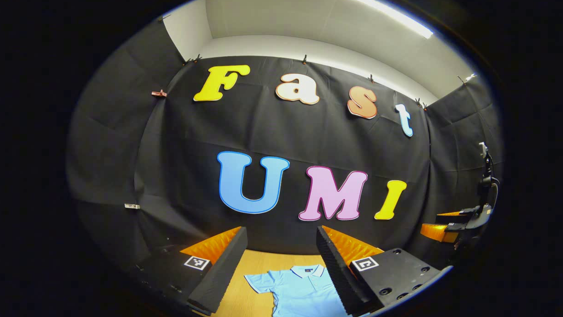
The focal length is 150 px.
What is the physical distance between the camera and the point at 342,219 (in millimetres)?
679

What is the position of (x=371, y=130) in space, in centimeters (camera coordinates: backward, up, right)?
(-73.1, 18.7, 52.3)

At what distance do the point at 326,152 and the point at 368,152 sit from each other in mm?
265

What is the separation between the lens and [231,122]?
67.0cm

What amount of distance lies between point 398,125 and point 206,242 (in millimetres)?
1128

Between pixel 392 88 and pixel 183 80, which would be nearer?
pixel 183 80

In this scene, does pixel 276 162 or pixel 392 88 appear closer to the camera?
pixel 276 162

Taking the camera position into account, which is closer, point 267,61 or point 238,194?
point 238,194

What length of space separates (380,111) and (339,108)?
31.8 centimetres

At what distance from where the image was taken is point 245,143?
2.171 ft

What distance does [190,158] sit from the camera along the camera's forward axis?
646 mm

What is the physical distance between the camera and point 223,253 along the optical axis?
0.268ft

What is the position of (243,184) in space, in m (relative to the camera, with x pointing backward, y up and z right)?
(-0.645, -0.135, -0.174)

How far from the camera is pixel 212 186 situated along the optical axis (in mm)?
634

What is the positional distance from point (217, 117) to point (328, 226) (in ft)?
2.85

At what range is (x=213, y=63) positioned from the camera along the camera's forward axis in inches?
28.21

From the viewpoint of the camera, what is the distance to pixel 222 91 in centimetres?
68.9

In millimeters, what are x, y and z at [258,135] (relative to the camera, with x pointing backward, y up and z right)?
(-671, 122, -106)

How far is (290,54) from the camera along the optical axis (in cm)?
83.8

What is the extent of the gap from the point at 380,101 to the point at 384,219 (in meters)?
0.90

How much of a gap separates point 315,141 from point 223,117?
485 millimetres
